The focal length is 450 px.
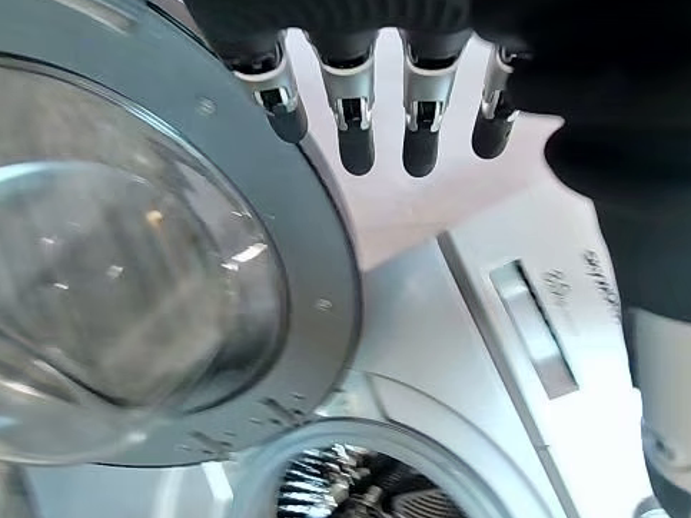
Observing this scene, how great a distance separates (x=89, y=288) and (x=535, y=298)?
1.129 feet

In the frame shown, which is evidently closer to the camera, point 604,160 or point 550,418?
point 604,160

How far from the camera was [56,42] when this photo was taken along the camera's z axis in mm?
266

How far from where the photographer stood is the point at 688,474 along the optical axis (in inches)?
4.98

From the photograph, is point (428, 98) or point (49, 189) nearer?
point (428, 98)

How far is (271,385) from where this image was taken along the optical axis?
15.97 inches

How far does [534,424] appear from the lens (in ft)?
1.185

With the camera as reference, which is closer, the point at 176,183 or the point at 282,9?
the point at 282,9

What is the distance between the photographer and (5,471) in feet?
1.970

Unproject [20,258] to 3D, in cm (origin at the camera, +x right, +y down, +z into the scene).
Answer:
(-21.3, 0.0, 32.6)

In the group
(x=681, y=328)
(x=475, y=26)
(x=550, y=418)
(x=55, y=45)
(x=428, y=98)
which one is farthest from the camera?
(x=550, y=418)

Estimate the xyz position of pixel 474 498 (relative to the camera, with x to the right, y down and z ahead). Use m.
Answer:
(0.114, 0.212, 0.381)

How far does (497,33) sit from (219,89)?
22.8 cm

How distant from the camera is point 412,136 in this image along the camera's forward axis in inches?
6.26

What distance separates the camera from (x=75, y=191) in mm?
307

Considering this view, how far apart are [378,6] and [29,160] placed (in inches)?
11.72

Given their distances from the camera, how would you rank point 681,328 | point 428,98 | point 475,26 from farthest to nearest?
point 428,98
point 681,328
point 475,26

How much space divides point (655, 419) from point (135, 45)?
0.295 meters

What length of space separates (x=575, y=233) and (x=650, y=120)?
329mm

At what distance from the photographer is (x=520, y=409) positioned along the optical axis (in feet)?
1.203

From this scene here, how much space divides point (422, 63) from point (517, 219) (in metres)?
0.284

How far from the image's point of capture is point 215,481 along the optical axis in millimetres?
500

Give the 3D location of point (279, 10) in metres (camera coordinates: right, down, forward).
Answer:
(-0.011, -0.044, 0.083)
